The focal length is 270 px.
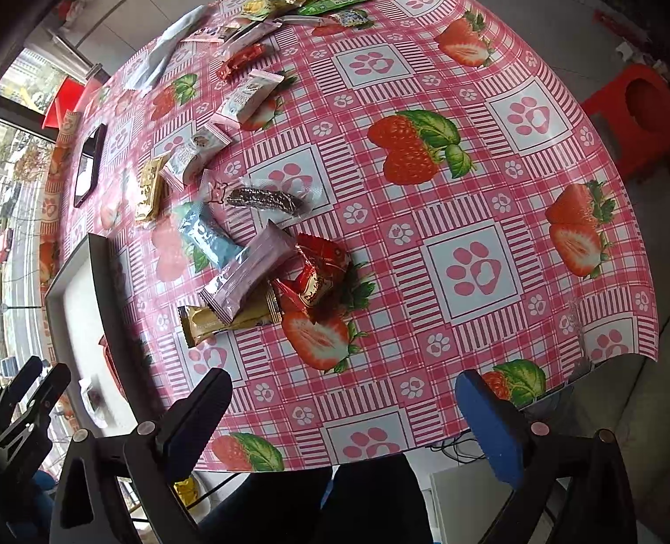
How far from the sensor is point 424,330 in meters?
0.200

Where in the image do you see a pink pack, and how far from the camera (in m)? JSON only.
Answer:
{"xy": [248, 273], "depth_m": 0.210}

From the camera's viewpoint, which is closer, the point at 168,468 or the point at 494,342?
the point at 168,468

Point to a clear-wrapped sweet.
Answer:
(93, 395)

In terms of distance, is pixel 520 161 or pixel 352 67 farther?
pixel 352 67

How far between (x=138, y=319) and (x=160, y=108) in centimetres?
29.4

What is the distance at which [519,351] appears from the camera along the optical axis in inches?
7.13

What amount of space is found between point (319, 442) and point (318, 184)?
0.223 meters

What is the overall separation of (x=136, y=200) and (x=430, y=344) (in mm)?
362

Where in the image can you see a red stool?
[639, 119]

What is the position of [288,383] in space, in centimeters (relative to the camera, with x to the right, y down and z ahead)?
(-4.0, 9.4, 21.5)

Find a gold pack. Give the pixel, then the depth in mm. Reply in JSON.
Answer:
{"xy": [228, 320], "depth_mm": 214}

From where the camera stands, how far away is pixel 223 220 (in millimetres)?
240

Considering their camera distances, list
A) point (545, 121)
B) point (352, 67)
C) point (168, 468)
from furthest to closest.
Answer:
point (352, 67), point (545, 121), point (168, 468)

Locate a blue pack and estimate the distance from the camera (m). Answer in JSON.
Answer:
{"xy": [207, 236], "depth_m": 0.225}

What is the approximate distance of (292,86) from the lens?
24.3 cm

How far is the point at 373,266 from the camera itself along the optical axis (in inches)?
8.32

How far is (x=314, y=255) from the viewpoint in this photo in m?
0.198

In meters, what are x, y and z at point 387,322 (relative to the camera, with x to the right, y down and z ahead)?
(0.040, 0.039, 0.205)

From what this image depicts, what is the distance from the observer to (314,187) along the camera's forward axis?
0.224m

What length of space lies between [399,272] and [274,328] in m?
0.113

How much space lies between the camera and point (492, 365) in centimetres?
18.5

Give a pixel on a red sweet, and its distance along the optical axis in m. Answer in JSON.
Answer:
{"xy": [318, 273], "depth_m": 0.192}
